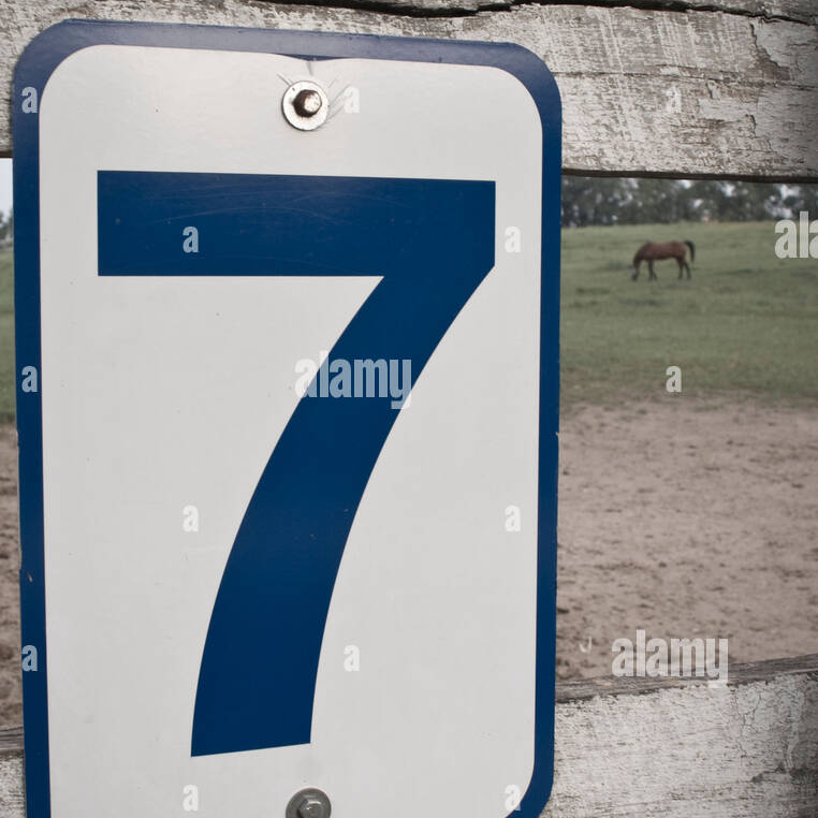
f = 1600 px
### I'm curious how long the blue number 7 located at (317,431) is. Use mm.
around 304mm

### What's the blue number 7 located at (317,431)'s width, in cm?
around 21.1cm

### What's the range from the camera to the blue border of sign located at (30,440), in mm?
around 822mm

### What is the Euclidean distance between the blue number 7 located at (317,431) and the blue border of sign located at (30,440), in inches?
around 5.9in

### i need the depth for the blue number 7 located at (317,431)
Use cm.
around 85.9cm

